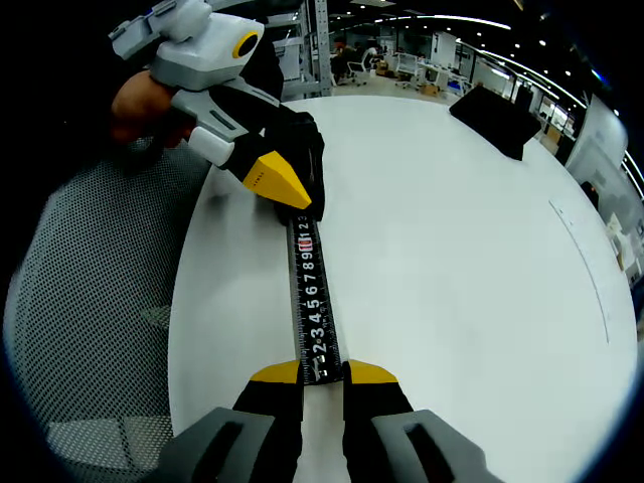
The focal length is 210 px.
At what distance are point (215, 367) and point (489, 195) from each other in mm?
327

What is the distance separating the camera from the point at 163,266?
0.608 feet

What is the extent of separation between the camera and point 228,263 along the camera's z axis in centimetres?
16.7

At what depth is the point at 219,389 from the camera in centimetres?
11.3

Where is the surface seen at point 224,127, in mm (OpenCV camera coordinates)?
(-72, -92, 122)

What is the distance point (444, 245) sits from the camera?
165mm

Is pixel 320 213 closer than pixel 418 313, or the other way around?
pixel 418 313

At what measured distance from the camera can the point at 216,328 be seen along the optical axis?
13.8cm

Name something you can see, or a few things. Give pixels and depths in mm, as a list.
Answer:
- blade [307,293]: 129 mm

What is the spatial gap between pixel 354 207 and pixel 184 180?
24.3cm

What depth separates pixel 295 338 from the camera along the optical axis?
0.133 metres

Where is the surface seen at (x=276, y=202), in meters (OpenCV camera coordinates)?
(-0.042, -0.046, 0.182)

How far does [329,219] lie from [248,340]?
0.390 feet

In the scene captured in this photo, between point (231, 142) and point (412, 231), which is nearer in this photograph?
point (231, 142)

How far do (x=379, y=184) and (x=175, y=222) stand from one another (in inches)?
9.65

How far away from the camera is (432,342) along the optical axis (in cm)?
12.4

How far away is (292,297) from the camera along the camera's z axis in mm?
149
